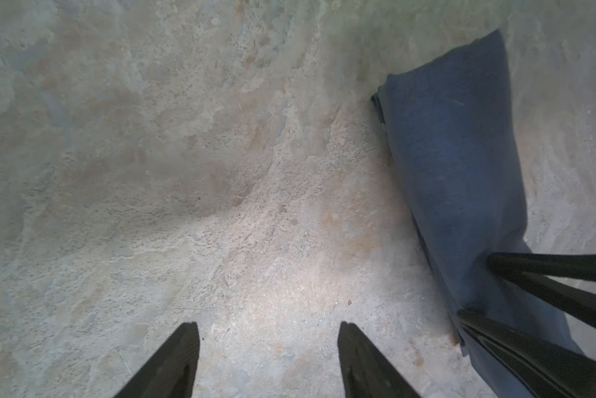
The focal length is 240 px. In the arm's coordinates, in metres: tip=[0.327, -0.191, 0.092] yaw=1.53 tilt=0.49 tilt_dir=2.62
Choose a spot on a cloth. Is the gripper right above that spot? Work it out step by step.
Cloth: at (444, 105)
Where the gripper would land: (248, 262)
Error right in the picture: about 0.129 m
Error up in the picture: about 0.101 m
Picture right, in the arm's axes = (cos(yaw), sin(yaw)) = (cos(1.53), sin(1.53)) = (0.041, 0.999)
Picture up, in the arm's axes = (-sin(yaw), cos(yaw)) = (-0.999, 0.041)
Move = error right * picture right + error up * picture up = 0.129 * (0.041, 0.999) + 0.101 * (-0.999, 0.041) = (-0.096, 0.133) m
New position = tip + move = (0.327, -0.191) + (-0.096, 0.133) = (0.231, -0.058) m
Distance to move = sqrt((-0.096)^2 + 0.133^2) = 0.164 m
Lined up (within 0.02 m)? 0.164 >= 0.02, so no
